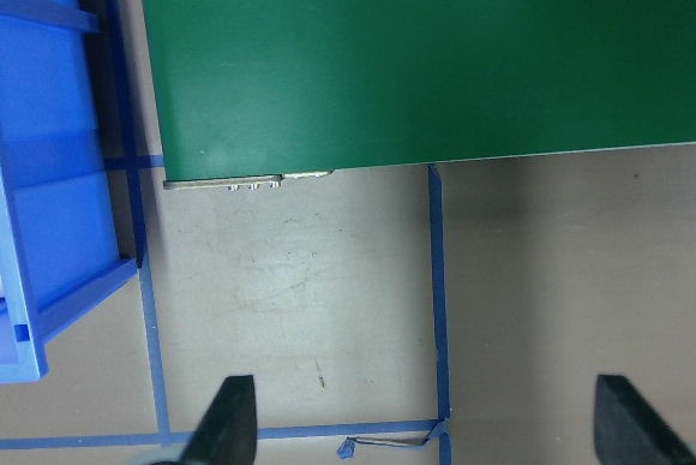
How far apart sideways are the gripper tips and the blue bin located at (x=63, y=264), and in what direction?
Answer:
Left 9.0 in.
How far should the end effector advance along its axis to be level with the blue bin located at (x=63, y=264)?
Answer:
8.1 in.
